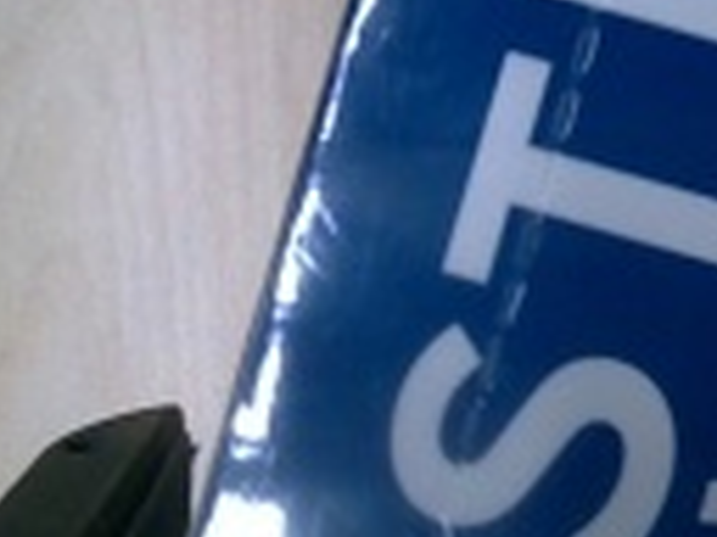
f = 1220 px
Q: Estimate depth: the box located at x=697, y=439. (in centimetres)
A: 6.5 cm
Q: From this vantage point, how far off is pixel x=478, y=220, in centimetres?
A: 6.7 cm
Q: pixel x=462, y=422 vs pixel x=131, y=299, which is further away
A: pixel x=131, y=299
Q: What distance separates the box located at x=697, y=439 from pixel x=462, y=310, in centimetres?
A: 1.5 cm
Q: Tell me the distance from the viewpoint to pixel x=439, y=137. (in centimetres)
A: 6.8 cm
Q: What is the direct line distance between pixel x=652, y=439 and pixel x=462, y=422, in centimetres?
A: 1.0 cm
